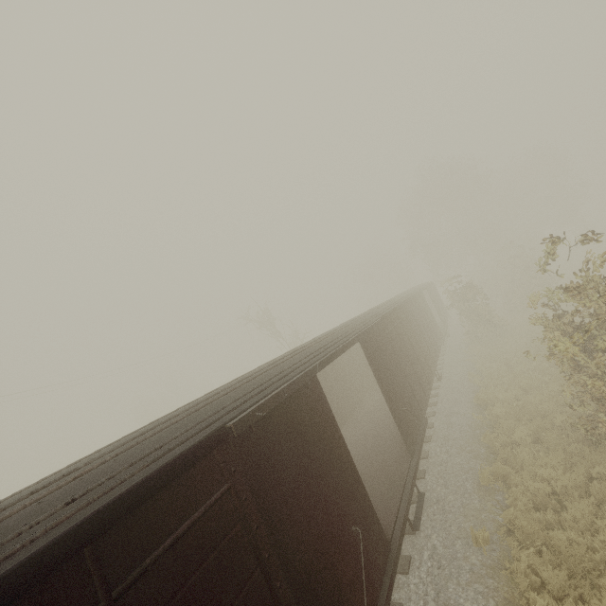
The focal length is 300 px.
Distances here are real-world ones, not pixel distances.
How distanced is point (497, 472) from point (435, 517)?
2289mm

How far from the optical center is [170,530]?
8.95 ft

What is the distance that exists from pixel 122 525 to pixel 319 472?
9.52ft

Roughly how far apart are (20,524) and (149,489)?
3.11ft

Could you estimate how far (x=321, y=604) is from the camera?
12.2ft

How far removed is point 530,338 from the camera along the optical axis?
59.9ft

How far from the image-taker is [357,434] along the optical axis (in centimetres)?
1092

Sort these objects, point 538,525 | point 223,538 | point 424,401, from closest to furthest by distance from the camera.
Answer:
point 223,538
point 538,525
point 424,401

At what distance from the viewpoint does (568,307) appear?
2003 cm

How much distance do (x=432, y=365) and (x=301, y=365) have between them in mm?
10810

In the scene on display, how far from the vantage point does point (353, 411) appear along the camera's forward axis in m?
13.4

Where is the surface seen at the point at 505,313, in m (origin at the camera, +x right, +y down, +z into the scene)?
(17.07, 0.92, 25.58)

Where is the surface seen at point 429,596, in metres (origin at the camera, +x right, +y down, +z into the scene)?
(2.38, 5.52, 5.71)

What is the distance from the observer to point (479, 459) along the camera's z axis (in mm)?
9133

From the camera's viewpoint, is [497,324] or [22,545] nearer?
[22,545]

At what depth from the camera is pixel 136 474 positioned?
2.81m

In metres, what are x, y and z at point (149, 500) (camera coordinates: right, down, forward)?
(-1.36, 1.75, 2.68)

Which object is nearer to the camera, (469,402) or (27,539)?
(27,539)

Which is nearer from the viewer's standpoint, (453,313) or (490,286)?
(490,286)

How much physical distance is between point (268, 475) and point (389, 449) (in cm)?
623

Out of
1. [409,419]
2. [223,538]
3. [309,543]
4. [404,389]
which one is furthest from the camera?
[404,389]

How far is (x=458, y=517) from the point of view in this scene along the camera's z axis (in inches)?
287
